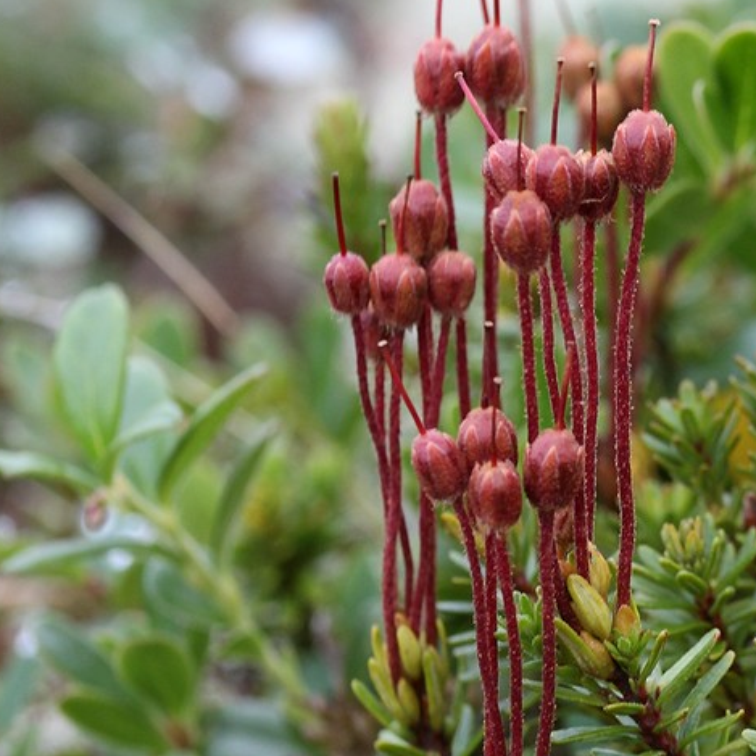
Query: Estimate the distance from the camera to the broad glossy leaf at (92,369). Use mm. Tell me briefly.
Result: 144 mm or so.
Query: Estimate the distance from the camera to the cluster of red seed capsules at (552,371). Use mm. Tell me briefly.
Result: 113 mm or so.
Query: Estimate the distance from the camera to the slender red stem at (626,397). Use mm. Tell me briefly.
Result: 114 mm or so.
